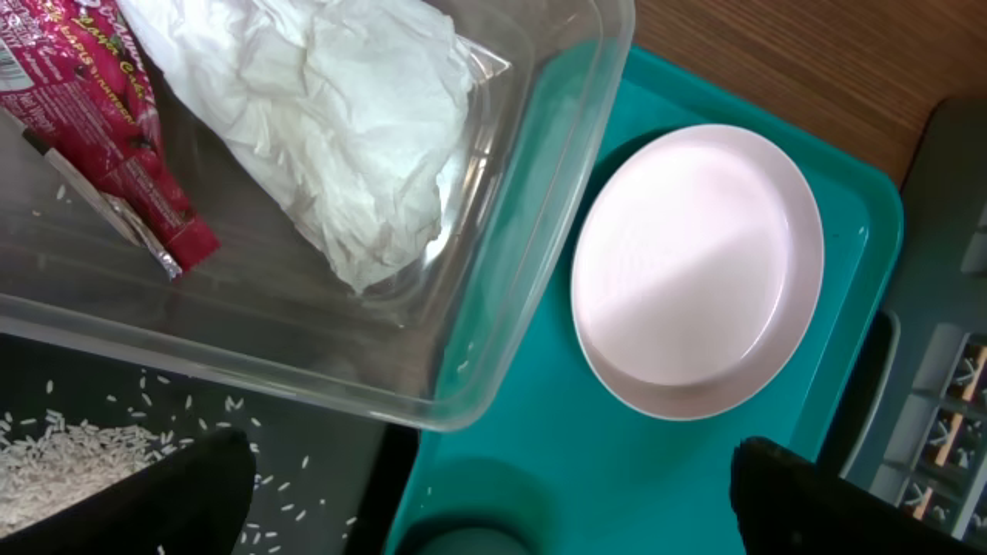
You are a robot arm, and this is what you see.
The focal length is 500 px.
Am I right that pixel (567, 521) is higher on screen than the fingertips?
no
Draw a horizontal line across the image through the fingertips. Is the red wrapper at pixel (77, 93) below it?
no
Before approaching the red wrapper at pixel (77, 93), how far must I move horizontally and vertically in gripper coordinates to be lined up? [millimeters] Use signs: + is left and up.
162, 52
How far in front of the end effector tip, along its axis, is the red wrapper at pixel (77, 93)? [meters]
0.134
